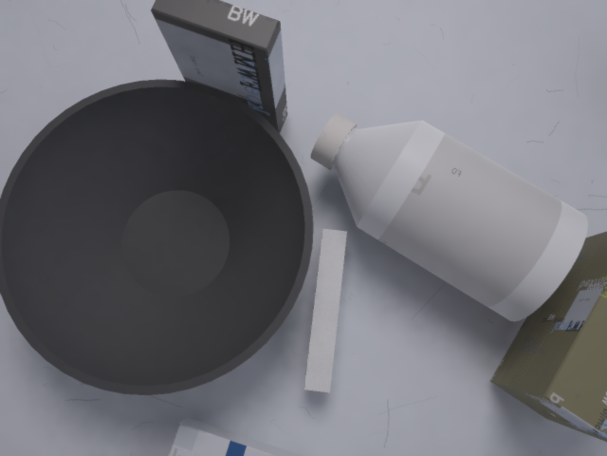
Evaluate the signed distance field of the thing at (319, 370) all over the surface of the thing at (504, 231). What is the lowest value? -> 0.007 m
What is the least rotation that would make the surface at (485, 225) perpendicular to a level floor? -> 76 deg
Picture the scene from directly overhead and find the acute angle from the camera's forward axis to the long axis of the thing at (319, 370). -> 7 deg
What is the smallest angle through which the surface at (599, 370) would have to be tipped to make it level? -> 0 deg
